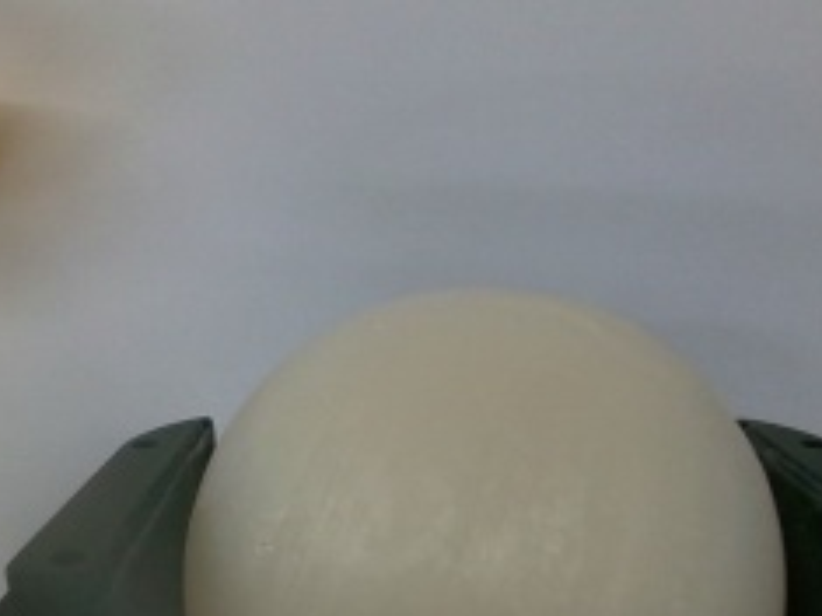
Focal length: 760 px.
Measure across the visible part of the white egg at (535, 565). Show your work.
Physical span: about 6.2 cm
Endpoints: (190, 565), (781, 565)
Span in the image = 781 - 190 = 591 px
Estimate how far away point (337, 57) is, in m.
0.205
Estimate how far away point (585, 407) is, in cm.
7.7
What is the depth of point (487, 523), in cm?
7.2
